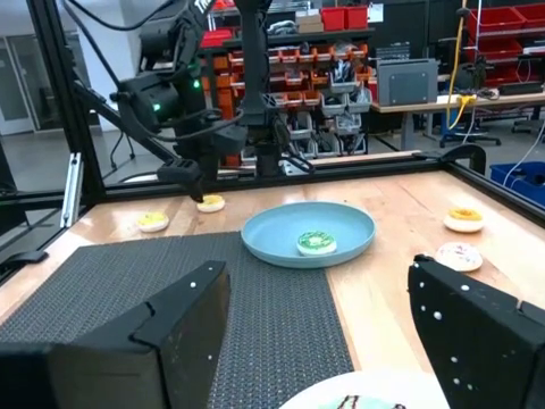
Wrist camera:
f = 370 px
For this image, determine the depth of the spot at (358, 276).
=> 16.1 in
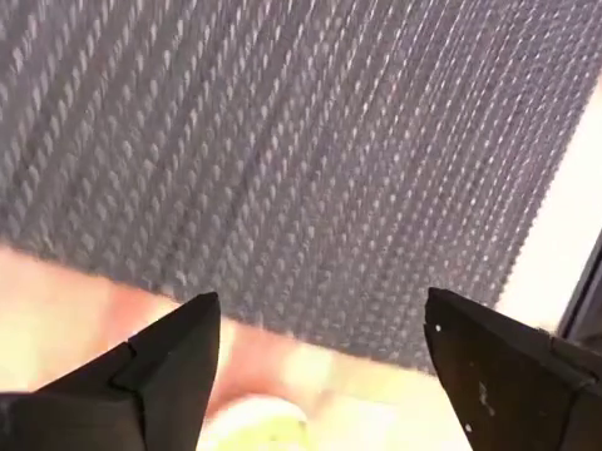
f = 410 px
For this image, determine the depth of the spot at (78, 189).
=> 5.3 in
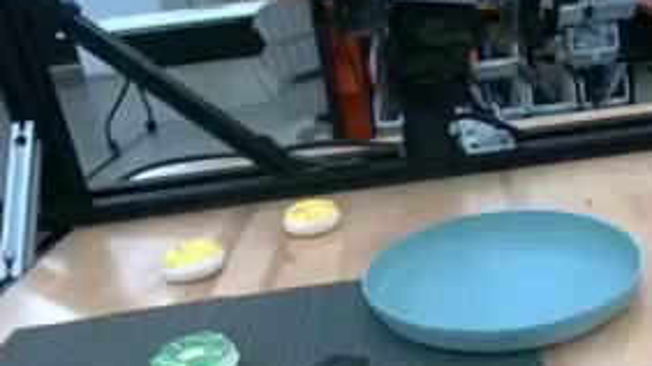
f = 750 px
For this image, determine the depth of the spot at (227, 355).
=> 17.8 in
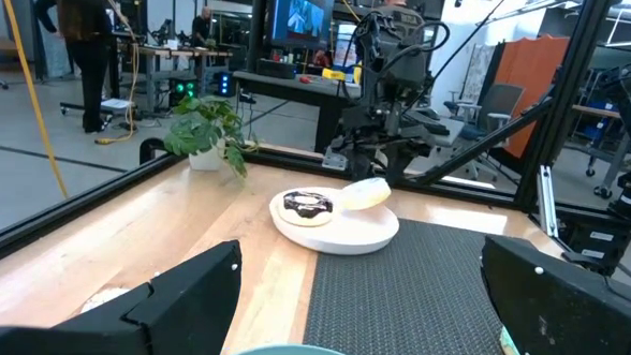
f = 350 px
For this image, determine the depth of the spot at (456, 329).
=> 13.9 in
